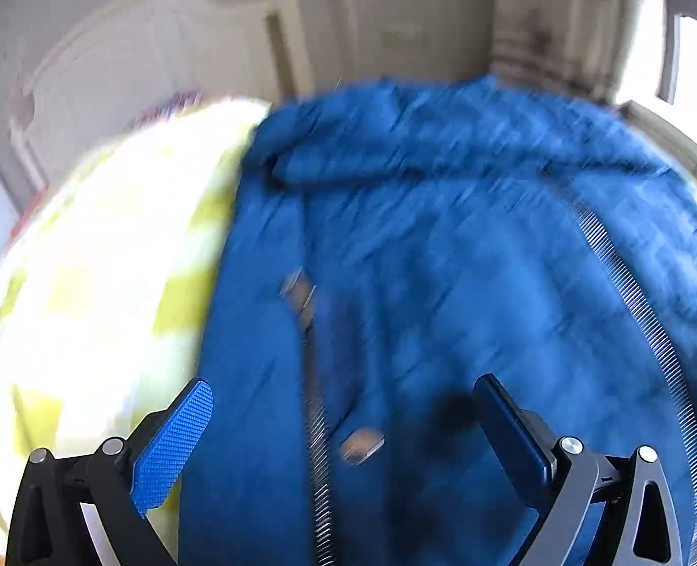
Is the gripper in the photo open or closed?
Open
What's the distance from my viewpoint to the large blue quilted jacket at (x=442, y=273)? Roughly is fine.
159 mm
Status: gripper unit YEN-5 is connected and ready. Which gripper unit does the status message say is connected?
YEN-5
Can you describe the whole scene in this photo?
A large blue piece of clothing with zippers is spread out, with a yellow and white cloth to its left. A pale headboard stands behind on the left, and a curtain hangs near the upper right. Two black gripper fingers reach in from the bottom corners.
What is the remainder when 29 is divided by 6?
The remainder is 5, because 6 times 4 is 24 and 29 minus 24 is 5.
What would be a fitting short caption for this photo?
Gripper over a blue zippered garment
